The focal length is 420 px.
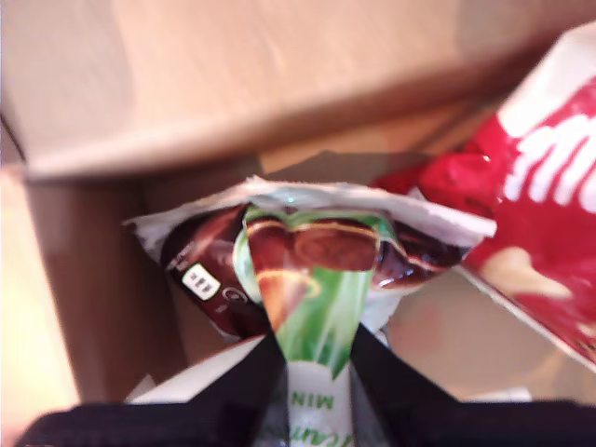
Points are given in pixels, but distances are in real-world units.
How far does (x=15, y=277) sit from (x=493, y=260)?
144 mm

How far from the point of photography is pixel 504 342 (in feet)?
0.55

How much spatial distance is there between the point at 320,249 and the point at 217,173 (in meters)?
0.07

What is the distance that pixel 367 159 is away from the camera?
0.17m

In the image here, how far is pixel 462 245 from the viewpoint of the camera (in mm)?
131

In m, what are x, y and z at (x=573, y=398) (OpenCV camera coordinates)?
(0.108, 0.068, 0.170)

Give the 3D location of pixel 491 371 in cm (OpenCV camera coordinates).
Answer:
(7.5, 5.7, 17.0)

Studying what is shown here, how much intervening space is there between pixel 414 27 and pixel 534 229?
7.1cm

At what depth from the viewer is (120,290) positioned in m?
0.15

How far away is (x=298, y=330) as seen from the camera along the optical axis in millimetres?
104

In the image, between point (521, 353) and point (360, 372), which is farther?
point (521, 353)

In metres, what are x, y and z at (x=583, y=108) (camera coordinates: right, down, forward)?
(0.066, -0.028, 0.100)

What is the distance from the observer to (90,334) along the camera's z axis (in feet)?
0.42

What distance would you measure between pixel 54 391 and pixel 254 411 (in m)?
0.08

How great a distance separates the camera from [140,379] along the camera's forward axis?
146 mm

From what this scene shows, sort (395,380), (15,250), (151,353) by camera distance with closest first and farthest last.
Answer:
(395,380) → (15,250) → (151,353)

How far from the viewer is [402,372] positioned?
8.9 centimetres

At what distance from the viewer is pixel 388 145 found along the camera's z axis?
0.17 metres

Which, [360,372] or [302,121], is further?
[302,121]

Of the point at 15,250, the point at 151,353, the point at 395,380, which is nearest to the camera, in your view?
the point at 395,380

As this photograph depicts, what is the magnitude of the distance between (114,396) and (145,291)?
43 millimetres

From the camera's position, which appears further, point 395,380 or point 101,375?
point 101,375

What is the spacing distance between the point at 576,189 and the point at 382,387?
0.08 metres
